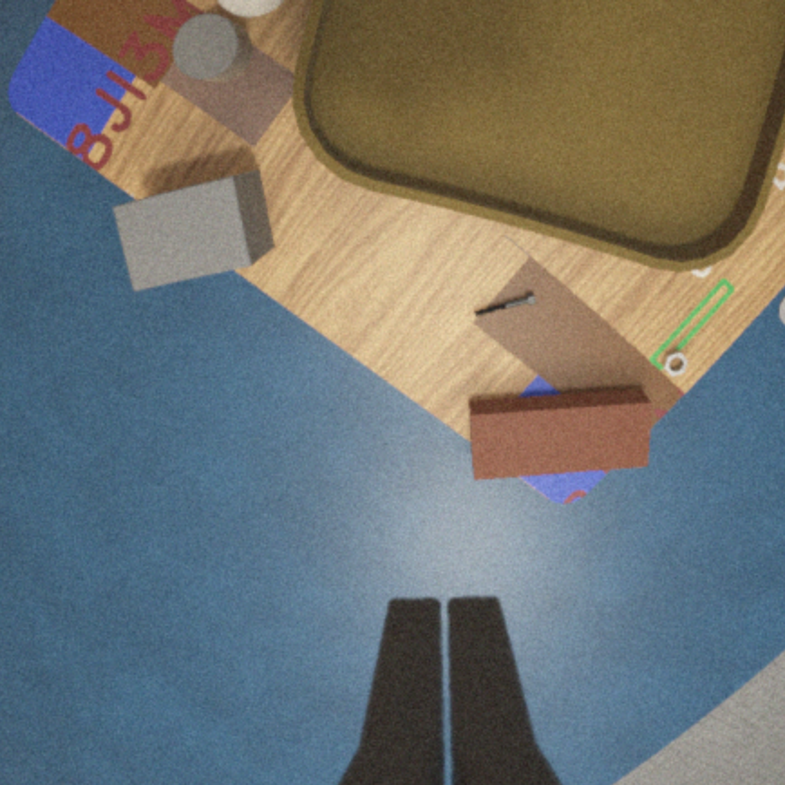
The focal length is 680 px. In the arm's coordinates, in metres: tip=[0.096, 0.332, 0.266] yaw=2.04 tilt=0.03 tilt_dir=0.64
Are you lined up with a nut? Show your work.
Nut: pixel (680, 364)
Where the gripper would land: (433, 258)
Gap right in the image ≈ 0.141 m
Gap up in the image ≈ -0.062 m
Image right, in the arm's axes = (cos(yaw), sin(yaw)) = (cos(2.04), sin(2.04)) = (-0.452, 0.892)
Image up, in the arm's axes = (-sin(yaw), cos(yaw)) = (-0.892, -0.452)
Move = gap right × image right + gap up × image up = 0.141 × (-0.452, 0.892) + (-0.062) × (-0.892, -0.452) = (-0.008, 0.154) m
Goal = tip + move = (0.096, 0.332) + (-0.008, 0.154) = (0.088, 0.486) m
Length of the move = √((-0.008)² + 0.154²) = 0.154 m
Lined up (within 0.02 m)? 0.154 ≥ 0.02, so no
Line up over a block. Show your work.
Block: pixel (196, 230)
Where the gripper would land: (433, 258)
Gap right in the image ≈ -0.109 m
Gap up in the image ≈ 0.030 m
Image right, in the arm's axes = (cos(yaw), sin(yaw)) = (cos(2.04), sin(2.04)) = (-0.452, 0.892)
Image up, in the arm's axes = (-sin(yaw), cos(yaw)) = (-0.892, -0.452)
Move = gap right × image right + gap up × image up = -0.109 × (-0.452, 0.892) + 0.030 × (-0.892, -0.452) = (0.023, -0.111) m
Goal = tip + move = (0.096, 0.332) + (0.023, -0.111) = (0.119, 0.221) m
Length of the move = √(0.023² + (-0.111)²) = 0.113 m
Lined up to begin with (within 0.02 m)? 0.113 ≥ 0.02, so no
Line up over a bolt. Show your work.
Bolt: pixel (509, 304)
Where the gripper would land: (433, 258)
Gap right in the image ≈ 0.040 m
Gap up in the image ≈ -0.025 m
Image right, in the arm's axes = (cos(yaw), sin(yaw)) = (cos(2.04), sin(2.04)) = (-0.452, 0.892)
Image up, in the arm's axes = (-sin(yaw), cos(yaw)) = (-0.892, -0.452)
Move = gap right × image right + gap up × image up = 0.040 × (-0.452, 0.892) + (-0.025) × (-0.892, -0.452) = (0.004, 0.047) m
Goal = tip + move = (0.096, 0.332) + (0.004, 0.047) = (0.100, 0.379) m
Length of the move = √(0.004² + 0.047²) = 0.047 m
Lined up to begin with (within 0.02 m)? 0.047 ≥ 0.02, so no
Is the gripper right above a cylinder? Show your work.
Cylinder: pixel (212, 47)
Where the gripper would land: (433, 258)
Gap right in the image ≈ -0.102 m
Gap up in the image ≈ 0.118 m
Image right, in the arm's axes = (cos(yaw), sin(yaw)) = (cos(2.04), sin(2.04)) = (-0.452, 0.892)
Image up, in the arm's axes = (-sin(yaw), cos(yaw)) = (-0.892, -0.452)
Move = gap right × image right + gap up × image up = -0.102 × (-0.452, 0.892) + 0.118 × (-0.892, -0.452) = (-0.059, -0.144) m
Goal = tip + move = (0.096, 0.332) + (-0.059, -0.144) = (0.037, 0.188) m
Length of the move = √((-0.059)² + (-0.144)²) = 0.156 m
Lined up (within 0.02 m)? 0.156 ≥ 0.02, so no
